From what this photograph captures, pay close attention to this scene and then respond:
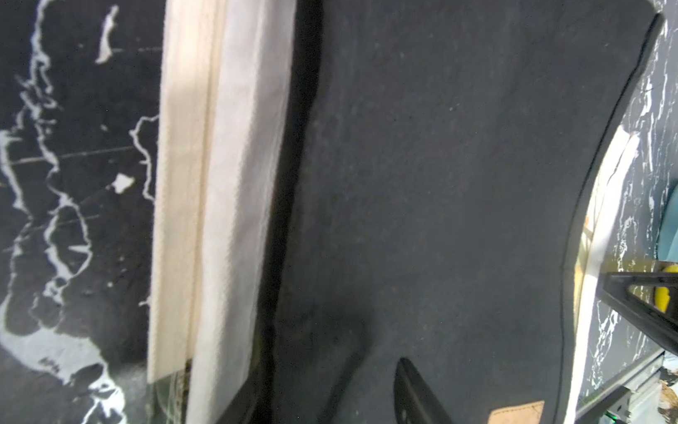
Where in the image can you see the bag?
(443, 188)

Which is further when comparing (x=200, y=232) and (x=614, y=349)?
(x=614, y=349)

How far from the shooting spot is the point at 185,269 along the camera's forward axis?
4.27 inches

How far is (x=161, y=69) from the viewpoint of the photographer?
9.9cm

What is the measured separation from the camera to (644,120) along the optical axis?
337 mm

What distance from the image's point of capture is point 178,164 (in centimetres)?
10.2

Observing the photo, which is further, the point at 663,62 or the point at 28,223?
the point at 663,62

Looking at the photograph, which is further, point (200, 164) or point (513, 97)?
point (513, 97)

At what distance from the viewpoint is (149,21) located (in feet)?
0.315

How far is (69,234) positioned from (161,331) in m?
0.044

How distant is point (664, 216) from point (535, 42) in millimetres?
495

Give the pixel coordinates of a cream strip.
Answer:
[223, 188]

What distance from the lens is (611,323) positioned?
0.362 metres

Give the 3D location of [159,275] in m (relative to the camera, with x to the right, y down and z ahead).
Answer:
(-0.068, 0.022, 0.105)

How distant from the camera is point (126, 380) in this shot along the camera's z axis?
104mm

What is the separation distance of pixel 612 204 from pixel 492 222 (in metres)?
0.284

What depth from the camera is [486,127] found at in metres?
0.119

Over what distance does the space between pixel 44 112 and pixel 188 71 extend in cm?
4.4

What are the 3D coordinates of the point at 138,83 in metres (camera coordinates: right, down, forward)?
(-0.070, -0.042, 0.097)
